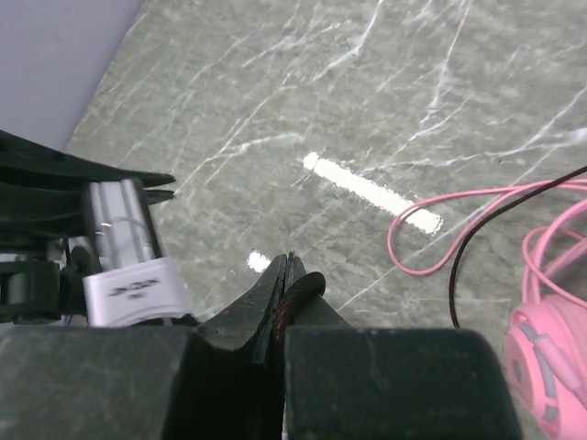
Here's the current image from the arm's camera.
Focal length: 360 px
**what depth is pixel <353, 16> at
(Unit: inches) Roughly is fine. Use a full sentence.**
Pixel <353, 16> sits 18in from the camera.

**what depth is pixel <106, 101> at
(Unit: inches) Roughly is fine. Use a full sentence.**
Pixel <106, 101> sits 26in from the camera.

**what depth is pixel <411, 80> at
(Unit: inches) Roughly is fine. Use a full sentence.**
Pixel <411, 80> sits 16in from the camera.

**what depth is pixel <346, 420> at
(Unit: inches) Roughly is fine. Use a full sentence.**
Pixel <346, 420> sits 1in from the camera.

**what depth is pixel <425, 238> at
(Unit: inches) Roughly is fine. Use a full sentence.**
Pixel <425, 238> sits 15in from the camera.

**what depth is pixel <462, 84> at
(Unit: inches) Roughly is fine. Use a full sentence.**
Pixel <462, 84> sits 15in from the camera.

